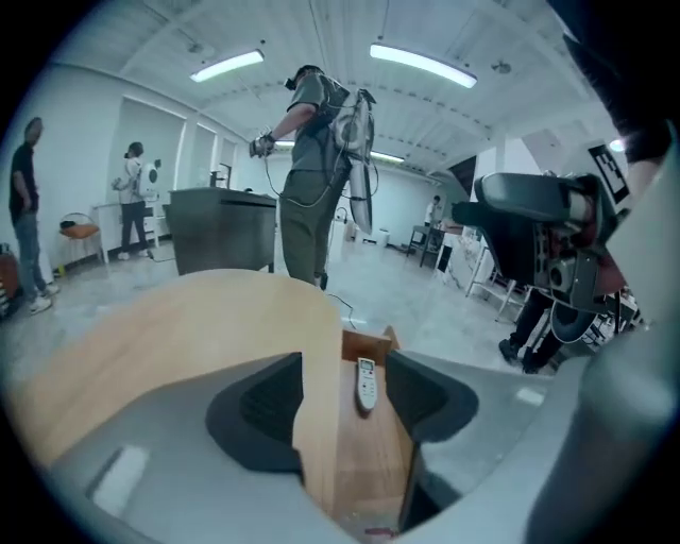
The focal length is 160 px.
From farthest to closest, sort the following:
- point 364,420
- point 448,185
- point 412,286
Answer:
point 448,185 → point 412,286 → point 364,420

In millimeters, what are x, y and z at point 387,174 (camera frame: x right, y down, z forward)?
(1478, -3255, 4535)

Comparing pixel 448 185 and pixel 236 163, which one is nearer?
pixel 236 163

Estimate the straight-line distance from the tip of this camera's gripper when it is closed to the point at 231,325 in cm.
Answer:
26.3

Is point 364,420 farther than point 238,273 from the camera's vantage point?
No

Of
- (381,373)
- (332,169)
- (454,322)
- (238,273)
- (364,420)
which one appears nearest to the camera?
(364,420)

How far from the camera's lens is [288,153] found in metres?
4.20

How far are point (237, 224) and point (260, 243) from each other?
0.38 meters

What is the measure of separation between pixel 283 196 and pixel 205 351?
31.56 inches

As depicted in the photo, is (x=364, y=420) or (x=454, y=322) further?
(x=454, y=322)

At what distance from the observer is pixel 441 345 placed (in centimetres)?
96.7

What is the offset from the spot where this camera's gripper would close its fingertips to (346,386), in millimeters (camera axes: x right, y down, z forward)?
(4, 187, 197)

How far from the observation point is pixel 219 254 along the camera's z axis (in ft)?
2.60

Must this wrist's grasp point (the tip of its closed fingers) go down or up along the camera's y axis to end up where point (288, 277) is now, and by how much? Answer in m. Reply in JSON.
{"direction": "up", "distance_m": 0.046}

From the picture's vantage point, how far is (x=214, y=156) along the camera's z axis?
9.182 feet

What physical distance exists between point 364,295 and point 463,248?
1838 millimetres

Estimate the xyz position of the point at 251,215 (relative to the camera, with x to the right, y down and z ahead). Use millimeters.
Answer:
(-658, -444, 1037)

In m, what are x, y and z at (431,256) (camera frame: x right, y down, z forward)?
(2.387, -0.504, 3.867)

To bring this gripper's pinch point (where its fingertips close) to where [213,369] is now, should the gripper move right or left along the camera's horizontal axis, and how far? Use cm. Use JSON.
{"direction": "left", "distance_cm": 18.8}

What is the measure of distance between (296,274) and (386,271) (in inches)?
71.57

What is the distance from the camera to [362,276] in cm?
202.3

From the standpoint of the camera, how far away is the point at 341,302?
4.403ft

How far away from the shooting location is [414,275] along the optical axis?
2473mm

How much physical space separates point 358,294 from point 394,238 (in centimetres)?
411.2

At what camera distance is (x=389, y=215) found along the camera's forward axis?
16.070ft

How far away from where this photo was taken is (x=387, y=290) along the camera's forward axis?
5.695 ft

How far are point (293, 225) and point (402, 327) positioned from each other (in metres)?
1.02
